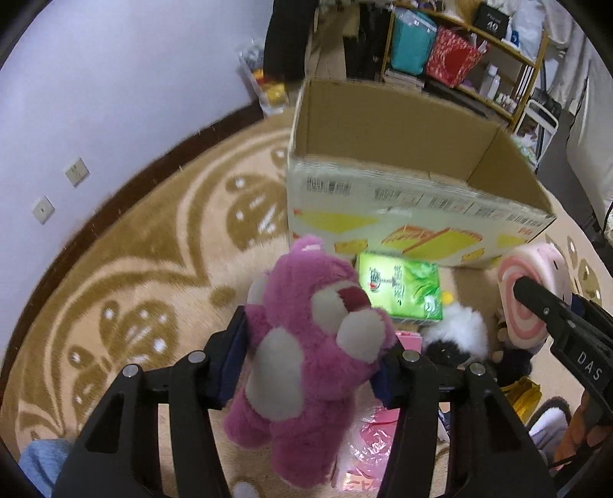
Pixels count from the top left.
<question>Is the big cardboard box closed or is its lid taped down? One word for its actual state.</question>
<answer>Open</answer>
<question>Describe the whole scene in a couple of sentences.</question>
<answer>A black gripper is around or just in front of a pink and white plush toy, above a tan patterned carpet. Behind it are an open cardboard box, a small green printed box and a few other toys, with a cluttered shelf at the back and a plain pale wall on the left. Part of a second black gripper and some fingers show at the right edge.</answer>
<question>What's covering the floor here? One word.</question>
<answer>Carpet</answer>
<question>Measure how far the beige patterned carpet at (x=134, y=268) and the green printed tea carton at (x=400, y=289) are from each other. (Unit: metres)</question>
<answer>0.258 m.</answer>
